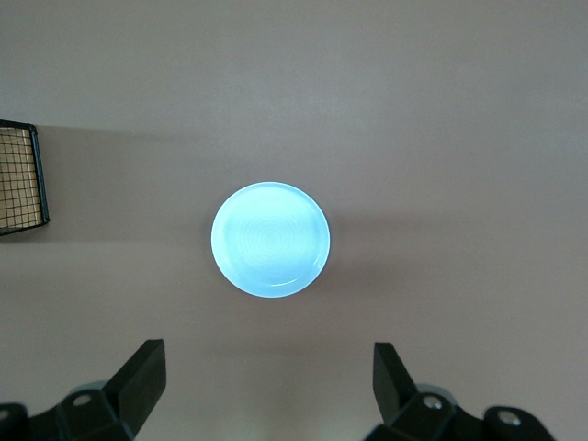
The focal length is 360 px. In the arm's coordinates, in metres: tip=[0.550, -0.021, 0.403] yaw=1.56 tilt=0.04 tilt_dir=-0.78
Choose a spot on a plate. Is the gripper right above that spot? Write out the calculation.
Plate: at (270, 238)
Spot straight below the gripper: (294, 221)
Error right in the picture ≈ -0.039 m
Error up in the picture ≈ -0.026 m
Picture right, in the arm's axes = (cos(yaw), sin(yaw)) = (cos(1.56), sin(1.56)) = (0.011, 1.000)
Picture up, in the arm's axes = (-sin(yaw), cos(yaw)) = (-1.000, 0.011)
Move = error right × picture right + error up × picture up = -0.039 × (0.011, 1.000) + (-0.026) × (-1.000, 0.011) = (0.026, -0.039) m
New position = tip + move = (0.550, -0.021) + (0.026, -0.039) = (0.576, -0.060) m
Distance to move = √(0.026² + (-0.039)²) = 0.047 m
Lined up (within 0.02 m)? 0.047 ≥ 0.02, so no
